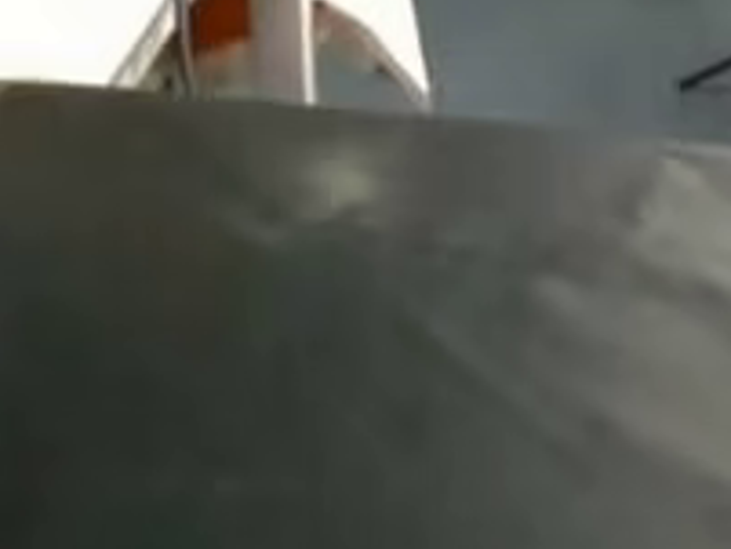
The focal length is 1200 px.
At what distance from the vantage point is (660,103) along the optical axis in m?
2.19

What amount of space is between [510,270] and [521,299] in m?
0.01

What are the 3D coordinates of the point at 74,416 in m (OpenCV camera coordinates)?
(-0.064, 0.033, 0.296)

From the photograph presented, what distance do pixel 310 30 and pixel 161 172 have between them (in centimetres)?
62.3

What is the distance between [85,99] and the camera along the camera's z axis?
0.42 m

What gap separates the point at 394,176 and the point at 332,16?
2.075 feet

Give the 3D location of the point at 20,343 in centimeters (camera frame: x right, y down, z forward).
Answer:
(-8.0, 1.8, 31.8)

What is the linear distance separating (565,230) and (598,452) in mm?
95

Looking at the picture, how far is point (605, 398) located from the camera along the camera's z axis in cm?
29.3

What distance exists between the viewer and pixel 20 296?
33.3 centimetres

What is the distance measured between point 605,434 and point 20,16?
0.29 m

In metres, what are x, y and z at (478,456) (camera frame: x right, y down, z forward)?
(0.026, 0.042, 0.278)

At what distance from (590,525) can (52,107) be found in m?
0.23

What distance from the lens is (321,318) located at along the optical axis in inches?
12.70

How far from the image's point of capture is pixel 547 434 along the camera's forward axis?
282 mm

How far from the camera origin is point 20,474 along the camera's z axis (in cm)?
28.1

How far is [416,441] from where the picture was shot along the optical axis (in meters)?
0.28

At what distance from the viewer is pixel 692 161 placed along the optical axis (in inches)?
15.15
